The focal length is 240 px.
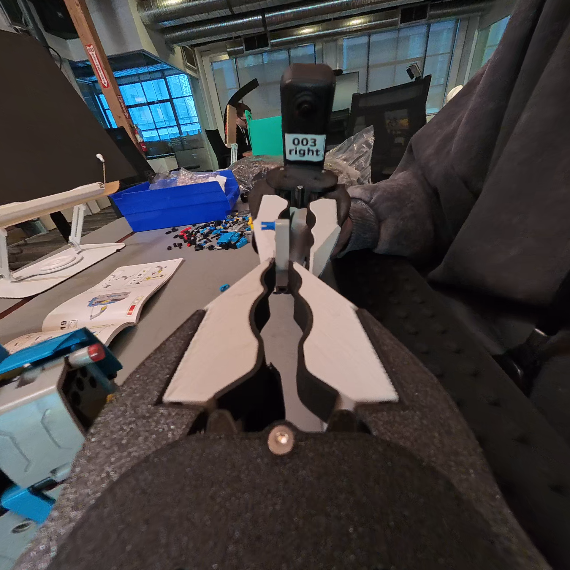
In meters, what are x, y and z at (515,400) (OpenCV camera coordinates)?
(0.147, 0.074, 0.153)

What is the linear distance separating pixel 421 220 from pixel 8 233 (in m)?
4.569

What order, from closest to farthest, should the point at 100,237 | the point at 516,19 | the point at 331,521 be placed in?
the point at 331,521, the point at 516,19, the point at 100,237

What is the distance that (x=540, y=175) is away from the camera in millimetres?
182

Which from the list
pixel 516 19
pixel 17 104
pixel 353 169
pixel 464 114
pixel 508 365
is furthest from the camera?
pixel 353 169

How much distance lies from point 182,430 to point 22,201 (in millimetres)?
539

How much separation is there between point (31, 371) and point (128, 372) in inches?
6.26

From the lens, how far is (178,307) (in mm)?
326

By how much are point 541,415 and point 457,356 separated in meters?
0.051

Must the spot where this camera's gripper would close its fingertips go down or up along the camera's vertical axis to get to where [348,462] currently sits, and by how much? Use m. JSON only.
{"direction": "down", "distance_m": 0.050}

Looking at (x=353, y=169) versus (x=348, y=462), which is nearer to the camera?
(x=348, y=462)

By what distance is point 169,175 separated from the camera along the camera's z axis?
0.701 meters

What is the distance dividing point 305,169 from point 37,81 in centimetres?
60.2

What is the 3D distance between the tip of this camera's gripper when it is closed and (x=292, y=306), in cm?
15.0

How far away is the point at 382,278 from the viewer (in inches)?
11.36

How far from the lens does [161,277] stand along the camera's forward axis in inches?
15.81

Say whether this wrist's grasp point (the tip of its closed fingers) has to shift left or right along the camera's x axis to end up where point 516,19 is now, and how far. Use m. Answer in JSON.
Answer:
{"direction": "right", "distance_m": 0.200}

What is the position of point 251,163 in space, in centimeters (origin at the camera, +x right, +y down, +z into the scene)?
(-11.9, -43.7, 85.7)

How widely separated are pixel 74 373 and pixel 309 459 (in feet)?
0.374

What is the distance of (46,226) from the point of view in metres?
3.678

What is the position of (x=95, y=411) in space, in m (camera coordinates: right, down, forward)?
(-0.086, 0.058, 0.109)

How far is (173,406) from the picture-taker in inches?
2.43

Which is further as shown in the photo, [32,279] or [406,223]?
[32,279]

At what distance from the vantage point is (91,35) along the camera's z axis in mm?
3168

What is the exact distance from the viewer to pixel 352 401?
6.3 centimetres

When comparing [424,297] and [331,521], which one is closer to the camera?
[331,521]

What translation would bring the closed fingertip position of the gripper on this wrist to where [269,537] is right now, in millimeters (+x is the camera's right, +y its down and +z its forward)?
(-3, 56, -113)
